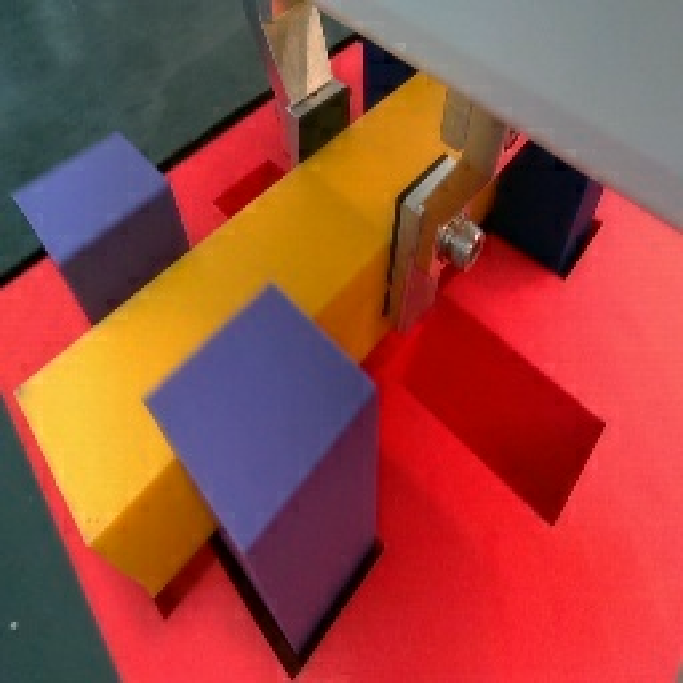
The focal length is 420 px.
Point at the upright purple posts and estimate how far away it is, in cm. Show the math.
Pixel: (268, 441)
Opposite edges: (212, 512), (377, 431)
Size in the image = √((377 − 212)² + (512 − 431)²) = 184 px
True size ≈ 3.1 cm
Distance from the camera = focal length × true size / size in the image = 420 × 3.1 / 184 = 7.1 cm
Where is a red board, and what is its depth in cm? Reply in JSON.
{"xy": [468, 601], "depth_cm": 10.5}
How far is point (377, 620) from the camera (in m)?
0.104
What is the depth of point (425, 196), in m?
0.103
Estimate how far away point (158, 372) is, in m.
0.094
